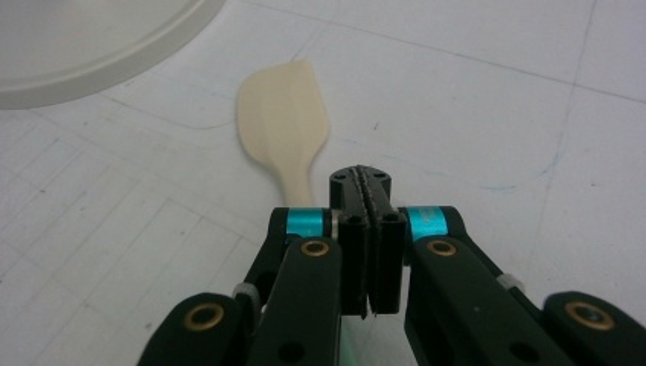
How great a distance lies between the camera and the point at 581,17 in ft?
0.573

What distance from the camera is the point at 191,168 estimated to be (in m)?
0.149

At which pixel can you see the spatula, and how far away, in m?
[285,125], 0.156 m

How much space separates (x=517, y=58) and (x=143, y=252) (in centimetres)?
19.4

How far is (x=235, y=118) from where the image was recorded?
0.531 feet

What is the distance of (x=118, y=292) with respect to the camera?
0.407 ft

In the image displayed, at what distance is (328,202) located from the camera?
135 mm

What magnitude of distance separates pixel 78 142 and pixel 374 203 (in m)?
0.159

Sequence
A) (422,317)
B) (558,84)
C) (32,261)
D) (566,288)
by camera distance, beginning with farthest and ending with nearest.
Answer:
1. (558,84)
2. (32,261)
3. (566,288)
4. (422,317)

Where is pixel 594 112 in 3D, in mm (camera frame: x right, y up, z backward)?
(120, 31, -144)

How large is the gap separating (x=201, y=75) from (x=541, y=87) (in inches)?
6.72

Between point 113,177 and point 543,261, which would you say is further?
point 113,177

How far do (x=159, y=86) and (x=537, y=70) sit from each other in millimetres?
193

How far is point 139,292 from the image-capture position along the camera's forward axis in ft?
0.404

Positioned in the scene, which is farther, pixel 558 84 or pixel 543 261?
pixel 558 84

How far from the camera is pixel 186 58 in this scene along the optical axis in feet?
0.616

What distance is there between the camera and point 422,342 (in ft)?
0.228

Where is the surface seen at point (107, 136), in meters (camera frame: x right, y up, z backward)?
(-0.107, 0.023, -0.164)
